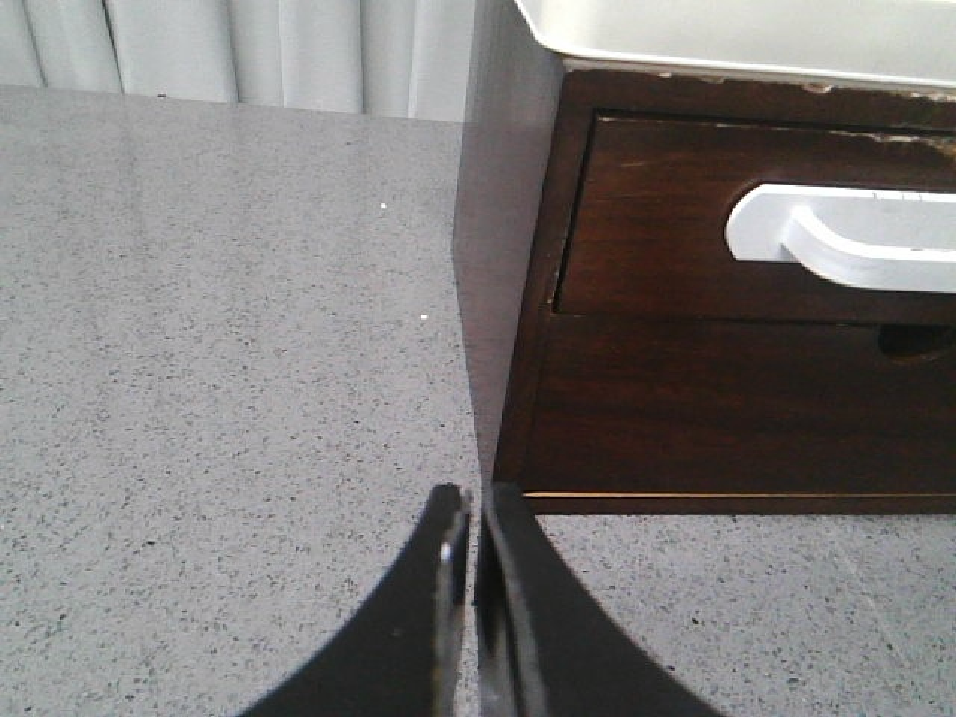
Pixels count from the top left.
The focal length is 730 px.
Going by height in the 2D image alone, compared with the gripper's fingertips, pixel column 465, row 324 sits higher.
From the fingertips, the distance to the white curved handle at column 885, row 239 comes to 22.6 cm.
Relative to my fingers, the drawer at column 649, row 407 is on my right.
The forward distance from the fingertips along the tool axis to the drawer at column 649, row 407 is 18.8 cm.
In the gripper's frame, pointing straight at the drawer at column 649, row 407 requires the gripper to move down.
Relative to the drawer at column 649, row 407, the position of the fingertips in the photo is lower.
